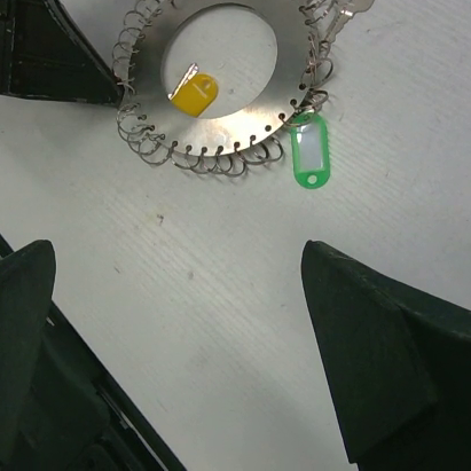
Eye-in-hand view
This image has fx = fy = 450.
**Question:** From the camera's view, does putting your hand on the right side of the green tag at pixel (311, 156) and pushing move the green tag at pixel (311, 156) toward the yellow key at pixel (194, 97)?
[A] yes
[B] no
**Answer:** A

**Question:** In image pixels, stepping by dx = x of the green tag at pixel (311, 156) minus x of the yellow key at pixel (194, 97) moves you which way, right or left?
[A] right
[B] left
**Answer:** A

